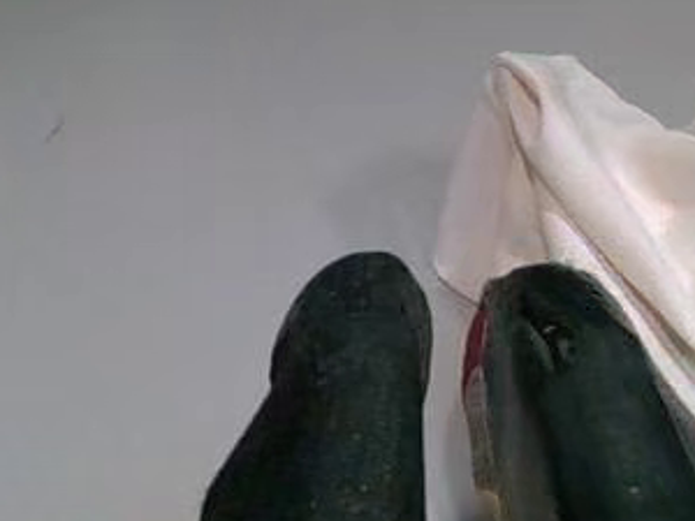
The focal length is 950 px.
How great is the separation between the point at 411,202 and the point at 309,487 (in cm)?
27.1

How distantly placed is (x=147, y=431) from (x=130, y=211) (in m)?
0.128

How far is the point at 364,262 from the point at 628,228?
148 millimetres

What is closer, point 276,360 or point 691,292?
point 276,360

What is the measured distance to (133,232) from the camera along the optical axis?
0.334 meters

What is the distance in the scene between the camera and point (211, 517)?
71mm

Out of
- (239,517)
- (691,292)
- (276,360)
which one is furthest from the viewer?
(691,292)

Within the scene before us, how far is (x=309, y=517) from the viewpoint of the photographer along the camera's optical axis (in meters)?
0.062

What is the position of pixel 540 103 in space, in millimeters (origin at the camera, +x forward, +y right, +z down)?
(260, 54, -43)

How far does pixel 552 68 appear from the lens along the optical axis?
27.2 cm

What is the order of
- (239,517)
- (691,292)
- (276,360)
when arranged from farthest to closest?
(691,292)
(276,360)
(239,517)

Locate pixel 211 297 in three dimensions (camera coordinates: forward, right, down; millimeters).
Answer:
(292, -42, 12)

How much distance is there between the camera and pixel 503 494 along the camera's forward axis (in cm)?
8.8

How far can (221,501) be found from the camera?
0.231 feet

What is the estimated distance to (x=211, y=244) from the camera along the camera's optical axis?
0.321 metres

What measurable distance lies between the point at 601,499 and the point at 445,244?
22.5cm

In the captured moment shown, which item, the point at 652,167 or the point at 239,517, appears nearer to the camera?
the point at 239,517

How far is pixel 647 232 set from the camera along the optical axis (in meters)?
0.230

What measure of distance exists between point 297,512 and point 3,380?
224mm

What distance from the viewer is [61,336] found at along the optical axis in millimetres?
281

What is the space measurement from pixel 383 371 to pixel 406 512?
0.046 feet

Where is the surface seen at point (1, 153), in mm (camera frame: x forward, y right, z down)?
(413, -151, -46)
